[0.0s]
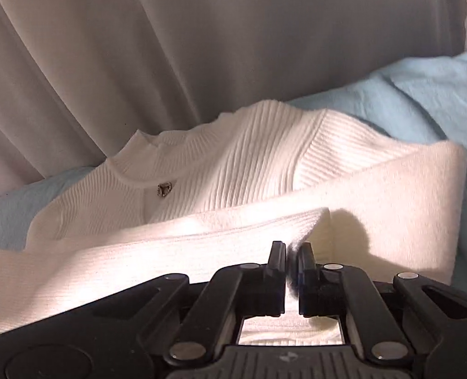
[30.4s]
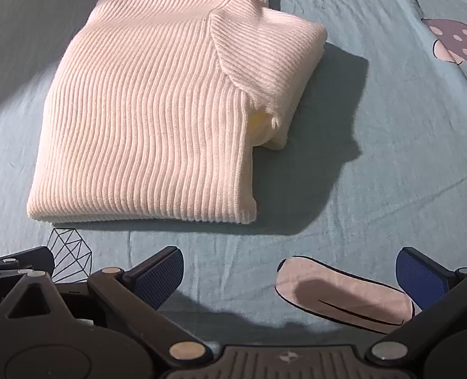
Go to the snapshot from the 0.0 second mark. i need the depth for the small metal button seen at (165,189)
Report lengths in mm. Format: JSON {"result_mm": 300}
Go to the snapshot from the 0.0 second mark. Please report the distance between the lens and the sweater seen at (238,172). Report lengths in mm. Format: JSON {"result_mm": 256}
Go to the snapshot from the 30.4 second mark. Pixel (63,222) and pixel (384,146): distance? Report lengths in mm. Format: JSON {"result_mm": 250}
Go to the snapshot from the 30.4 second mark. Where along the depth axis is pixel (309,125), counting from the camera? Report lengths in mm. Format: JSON {"result_mm": 253}
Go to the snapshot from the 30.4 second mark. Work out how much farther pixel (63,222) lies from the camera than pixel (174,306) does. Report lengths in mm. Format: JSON {"result_mm": 31}
